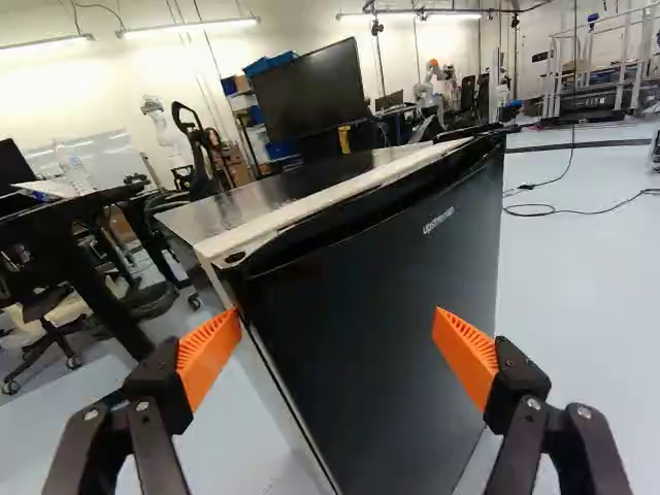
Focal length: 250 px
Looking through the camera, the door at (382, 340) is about 26.2 centimeters away.
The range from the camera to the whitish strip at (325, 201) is 22.4 centimeters.
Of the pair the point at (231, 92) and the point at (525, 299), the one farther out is the point at (231, 92).
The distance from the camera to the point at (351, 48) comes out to 234.4 centimeters.
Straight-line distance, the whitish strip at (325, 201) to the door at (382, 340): 15.5 centimeters.
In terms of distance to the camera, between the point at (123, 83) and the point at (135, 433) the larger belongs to the point at (123, 83).
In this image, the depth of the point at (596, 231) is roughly 146.1 centimeters.
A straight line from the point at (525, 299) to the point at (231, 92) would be 382.2 centimeters long.
